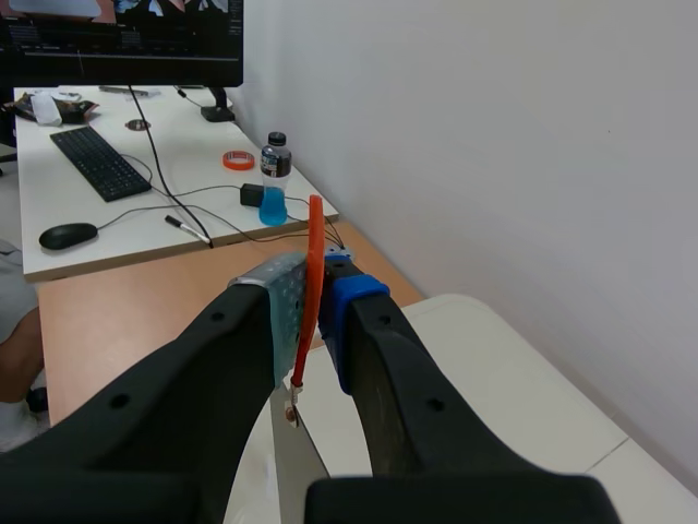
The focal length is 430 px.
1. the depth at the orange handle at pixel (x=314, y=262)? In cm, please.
Approx. 11.8 centimetres
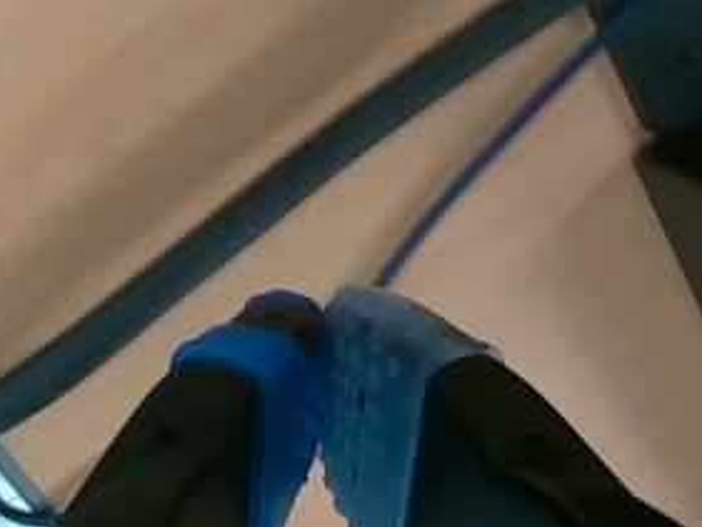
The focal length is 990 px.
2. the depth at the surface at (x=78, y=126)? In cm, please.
Approx. 28.9 centimetres
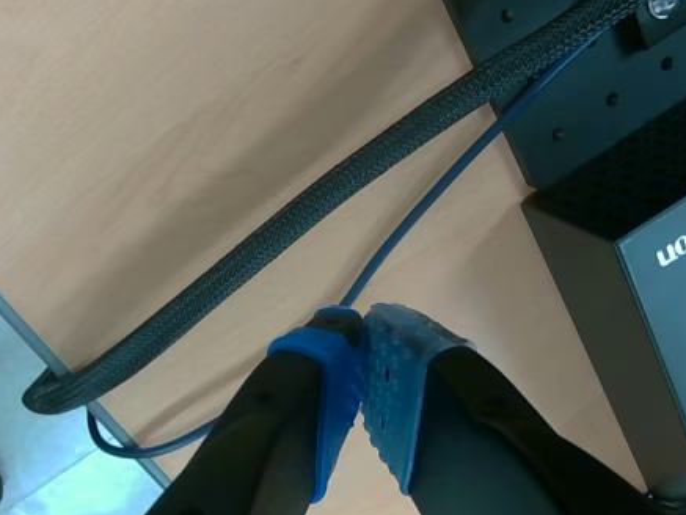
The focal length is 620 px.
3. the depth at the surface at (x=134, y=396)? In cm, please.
Approx. 29.2 centimetres
